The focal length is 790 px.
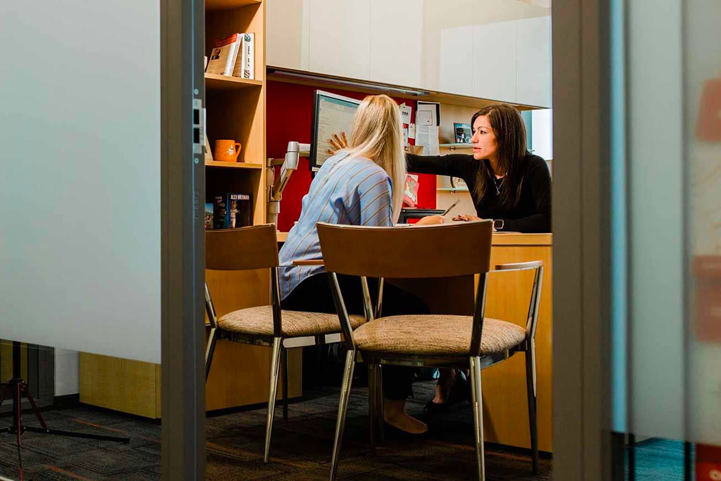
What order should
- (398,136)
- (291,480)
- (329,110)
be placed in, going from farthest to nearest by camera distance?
(329,110) > (398,136) > (291,480)

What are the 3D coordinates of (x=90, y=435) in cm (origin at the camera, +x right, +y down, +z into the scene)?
(-66, 48, 194)

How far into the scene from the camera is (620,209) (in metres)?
1.10

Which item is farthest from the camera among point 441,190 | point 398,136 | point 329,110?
point 441,190

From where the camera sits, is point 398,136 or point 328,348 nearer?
point 398,136

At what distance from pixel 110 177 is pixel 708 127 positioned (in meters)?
1.31

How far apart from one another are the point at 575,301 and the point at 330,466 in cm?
153

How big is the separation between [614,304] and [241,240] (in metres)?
1.69

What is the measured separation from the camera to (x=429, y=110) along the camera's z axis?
523 centimetres

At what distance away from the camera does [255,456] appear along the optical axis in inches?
104

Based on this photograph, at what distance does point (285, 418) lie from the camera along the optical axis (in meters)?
3.20

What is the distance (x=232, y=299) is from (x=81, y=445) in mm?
1370

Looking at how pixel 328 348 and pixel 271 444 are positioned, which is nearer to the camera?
pixel 271 444

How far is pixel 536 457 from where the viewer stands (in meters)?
2.40

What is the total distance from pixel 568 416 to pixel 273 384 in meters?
1.54

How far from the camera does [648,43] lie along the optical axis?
3.54 ft

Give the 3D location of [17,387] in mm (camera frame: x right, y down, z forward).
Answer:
(-963, 411, 2227)

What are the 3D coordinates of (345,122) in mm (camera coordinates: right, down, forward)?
(-73, -563, 3799)

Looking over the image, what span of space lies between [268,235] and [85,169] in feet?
2.48

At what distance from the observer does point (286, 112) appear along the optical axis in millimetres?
4527

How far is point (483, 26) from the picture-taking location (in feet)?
16.9

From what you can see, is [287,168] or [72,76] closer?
[72,76]

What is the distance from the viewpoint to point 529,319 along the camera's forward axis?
2344 mm
